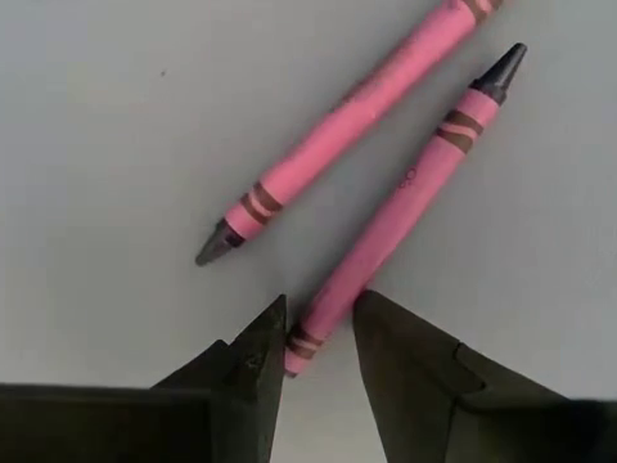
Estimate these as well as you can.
How far is pixel (44, 62) from me, looking through this camera in m? Roughly is fine.
Answer:
Approx. 0.09 m.
For this image, determine the depth of pixel (428, 103). (in m) Roughly is fine.
Answer:
Approx. 0.10 m.
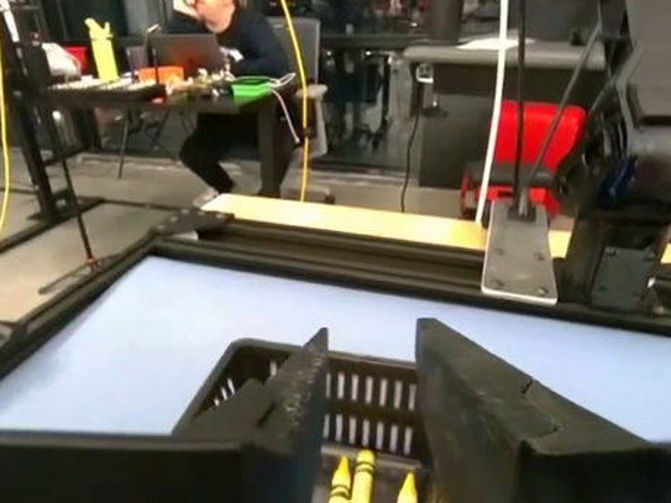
How far is pixel (477, 377) from me, looking through this camera in m? Roughly is fine.
Answer:
Approx. 0.07 m.
For this image, determine the depth of pixel (130, 199). (in m) Roughly is fine.
Answer:
Approx. 2.83 m.
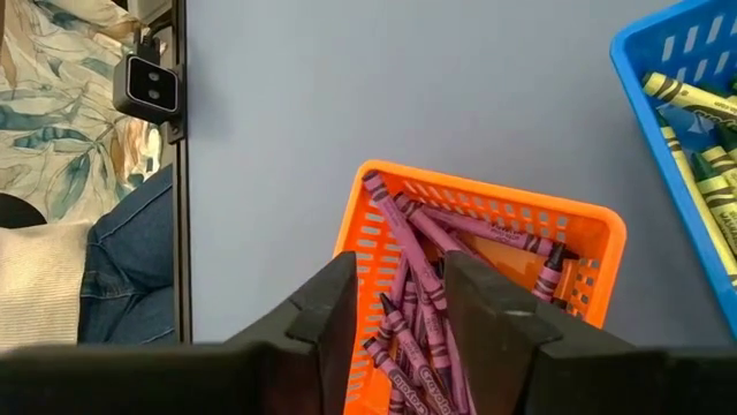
How far is pixel (81, 90) from me, looking through this camera in m? Roughly is fine.
Answer:
Approx. 1.65 m.
For this image, determine the depth of pixel (323, 352). (in m) Roughly is fine.
Answer:
Approx. 0.06 m.
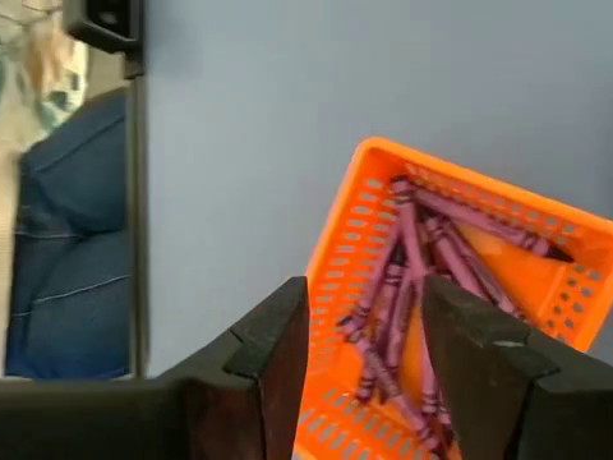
How far is pixel (400, 35) from me, looking through this camera in m? Roughly is fine.
Answer:
Approx. 0.24 m.
For this image, determine the depth of pixel (38, 193). (in m) Roughly is fine.
Answer:
Approx. 0.58 m.
